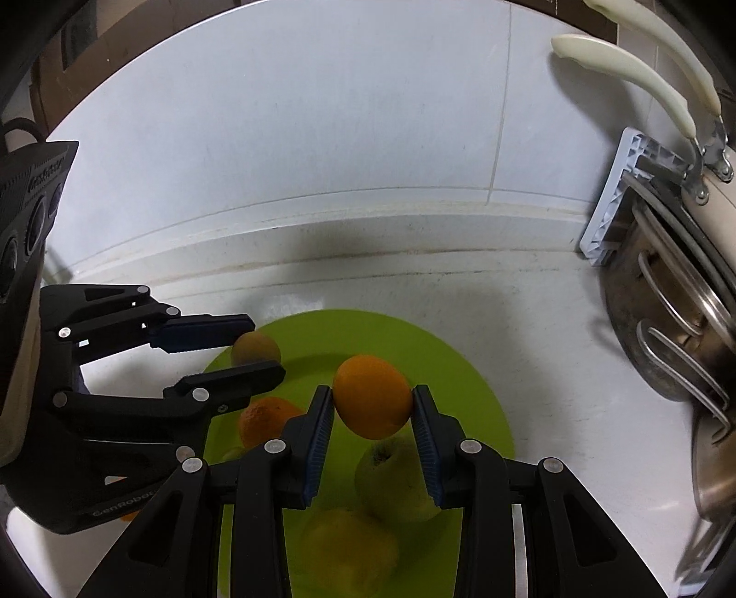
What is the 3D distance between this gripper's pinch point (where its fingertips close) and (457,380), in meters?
0.07

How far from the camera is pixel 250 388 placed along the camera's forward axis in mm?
118

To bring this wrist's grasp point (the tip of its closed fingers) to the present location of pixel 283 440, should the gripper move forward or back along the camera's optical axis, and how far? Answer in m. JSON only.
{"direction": "back", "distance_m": 0.050}

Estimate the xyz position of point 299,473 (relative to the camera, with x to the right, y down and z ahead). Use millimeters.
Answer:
(-21, 45, 71)

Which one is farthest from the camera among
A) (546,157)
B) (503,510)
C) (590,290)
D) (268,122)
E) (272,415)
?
(590,290)

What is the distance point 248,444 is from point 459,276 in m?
0.22

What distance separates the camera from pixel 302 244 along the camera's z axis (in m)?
0.26

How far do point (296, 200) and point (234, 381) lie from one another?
18.2 cm

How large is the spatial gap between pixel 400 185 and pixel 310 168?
80 mm

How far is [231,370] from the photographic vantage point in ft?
0.37

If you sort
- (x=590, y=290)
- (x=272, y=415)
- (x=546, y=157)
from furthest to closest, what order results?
(x=590, y=290) > (x=546, y=157) > (x=272, y=415)

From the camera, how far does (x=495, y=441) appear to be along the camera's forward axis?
0.474 feet

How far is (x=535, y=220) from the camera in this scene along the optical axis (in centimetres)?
24.1

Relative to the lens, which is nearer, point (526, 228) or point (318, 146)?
point (318, 146)

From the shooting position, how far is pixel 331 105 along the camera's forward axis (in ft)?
0.56

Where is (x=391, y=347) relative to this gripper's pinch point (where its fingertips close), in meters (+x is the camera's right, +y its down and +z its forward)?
(0.012, -0.015, 0.061)

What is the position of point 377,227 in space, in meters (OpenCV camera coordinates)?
(0.005, -0.080, 0.249)

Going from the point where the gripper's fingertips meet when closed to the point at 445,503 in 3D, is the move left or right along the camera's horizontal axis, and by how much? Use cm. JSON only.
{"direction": "right", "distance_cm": 1.9}

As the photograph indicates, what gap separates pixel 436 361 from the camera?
181mm

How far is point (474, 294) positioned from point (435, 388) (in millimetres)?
104

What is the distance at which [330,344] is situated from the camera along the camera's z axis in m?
0.20

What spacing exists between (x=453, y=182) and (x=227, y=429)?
0.27 metres

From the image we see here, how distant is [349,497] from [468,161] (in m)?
0.27

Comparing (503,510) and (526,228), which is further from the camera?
(526,228)

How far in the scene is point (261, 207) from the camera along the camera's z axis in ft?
0.77

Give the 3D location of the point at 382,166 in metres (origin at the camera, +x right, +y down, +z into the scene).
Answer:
(0.009, -0.126, 0.216)

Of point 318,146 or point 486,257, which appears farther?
point 486,257
